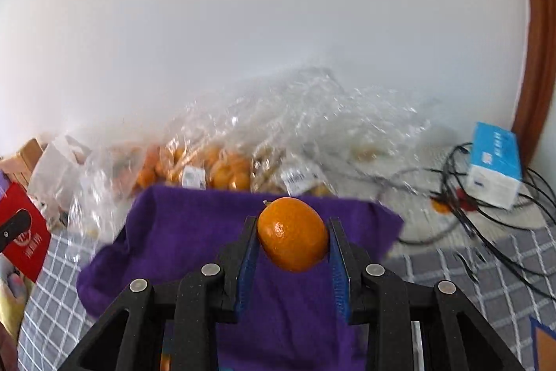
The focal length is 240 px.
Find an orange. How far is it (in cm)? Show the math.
Pixel: (293, 236)
Edges: (265, 252), (319, 216)
Size in the image = sqrt((319 - 265)**2 + (252 - 216)**2) = 65 px
True size ~ 2.9 cm
Depth = focal length * true size / size in the image = 240 * 2.9 / 65 = 10.7 cm
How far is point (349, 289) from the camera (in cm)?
6.9
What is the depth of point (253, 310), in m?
0.218
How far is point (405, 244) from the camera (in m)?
0.257
